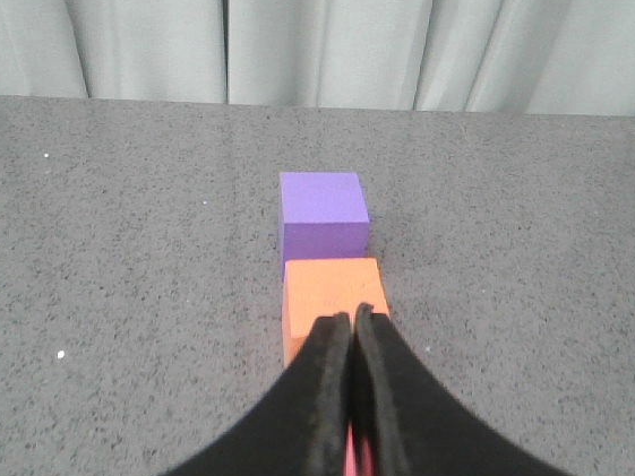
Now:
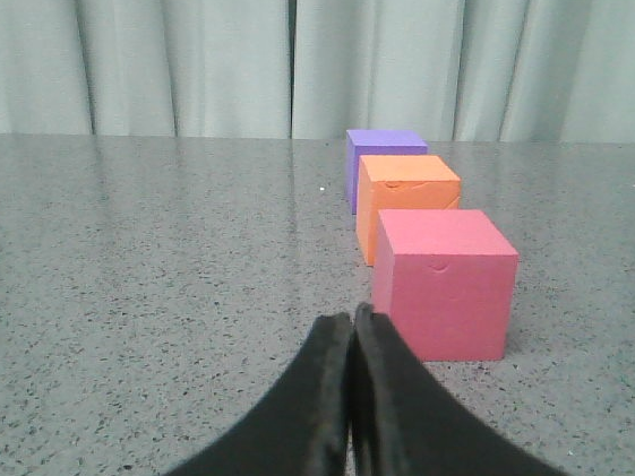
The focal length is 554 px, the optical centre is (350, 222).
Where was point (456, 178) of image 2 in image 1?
hidden
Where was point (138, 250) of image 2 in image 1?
[30, 368]
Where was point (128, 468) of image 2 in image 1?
out of view
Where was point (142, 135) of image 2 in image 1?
[46, 97]
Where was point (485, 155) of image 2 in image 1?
[444, 146]
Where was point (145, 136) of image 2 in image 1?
[51, 98]
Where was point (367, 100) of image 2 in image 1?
[317, 60]
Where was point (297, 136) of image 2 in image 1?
[234, 101]
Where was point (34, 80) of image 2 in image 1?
out of view
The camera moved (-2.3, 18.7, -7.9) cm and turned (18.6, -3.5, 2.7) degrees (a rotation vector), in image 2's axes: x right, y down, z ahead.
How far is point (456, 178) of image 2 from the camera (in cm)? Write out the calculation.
Match in image 1: hidden, so can't triangulate
Estimated depth ~ 36.0 cm
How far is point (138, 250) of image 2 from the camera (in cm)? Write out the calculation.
Match in image 1: (30, 368)
Lens distortion: small
With the camera's turn undone = (30, 368) rotated by (-18.6, 3.5, -2.7) degrees = (40, 594)
Disparity in y = 594 - 250 = 344 px
Pixels from centre = 594 - 222 = 372 px
Depth = (focal length * move down - pixels from centre * move ahead) / disparity = (554 * 18.7 - 372 * (-7.9)) / 344 = (10359.8 - (-2938.8)) / 344 = 13298.6 / 344 = 38.7 cm
